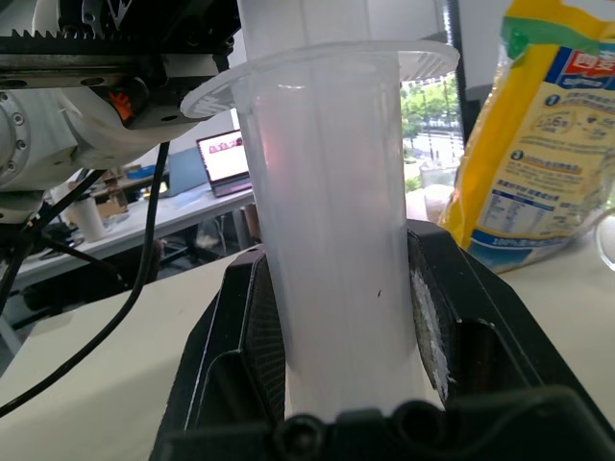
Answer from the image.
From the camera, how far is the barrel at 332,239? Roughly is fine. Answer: 3 inches.
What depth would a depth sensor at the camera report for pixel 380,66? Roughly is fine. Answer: 3 inches.
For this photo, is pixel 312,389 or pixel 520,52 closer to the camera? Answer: Pixel 312,389.
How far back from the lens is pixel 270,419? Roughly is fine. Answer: 3 inches.
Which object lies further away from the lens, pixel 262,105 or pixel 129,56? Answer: Pixel 129,56.
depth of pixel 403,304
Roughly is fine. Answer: 3 inches.
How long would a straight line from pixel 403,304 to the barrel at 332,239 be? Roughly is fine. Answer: 1 inch.
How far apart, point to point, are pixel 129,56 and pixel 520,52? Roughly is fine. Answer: 12 inches.
